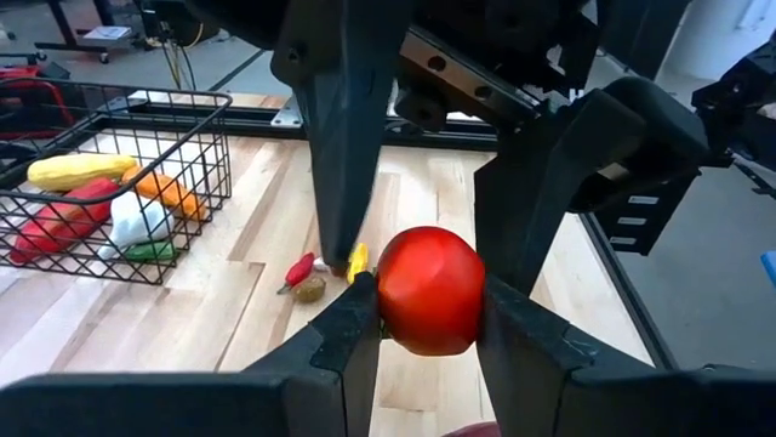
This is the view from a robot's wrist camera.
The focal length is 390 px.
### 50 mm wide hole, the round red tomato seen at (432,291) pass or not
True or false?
True.

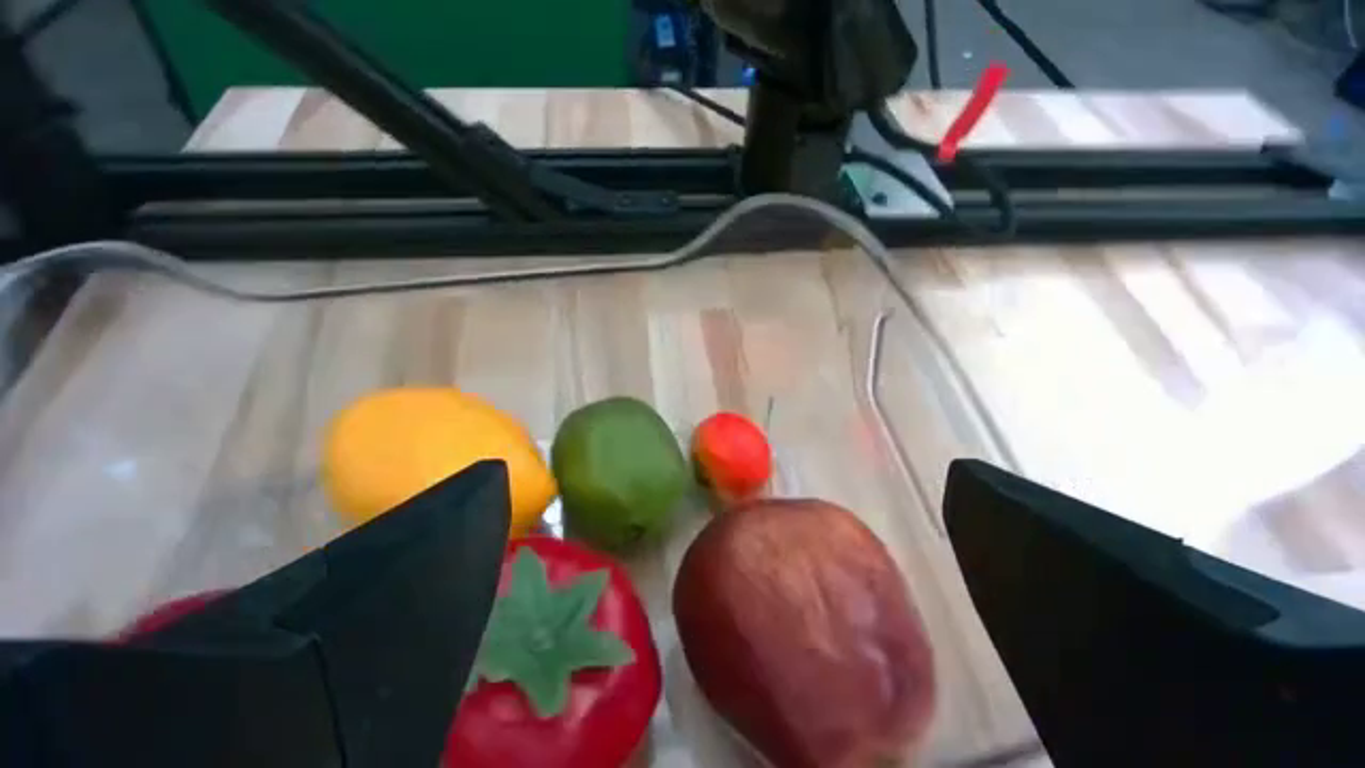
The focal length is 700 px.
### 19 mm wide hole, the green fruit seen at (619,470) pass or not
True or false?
False.

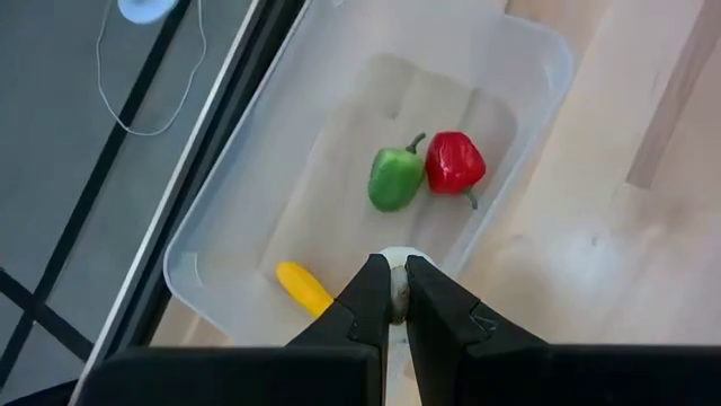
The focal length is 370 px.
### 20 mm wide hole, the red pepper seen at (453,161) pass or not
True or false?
False.

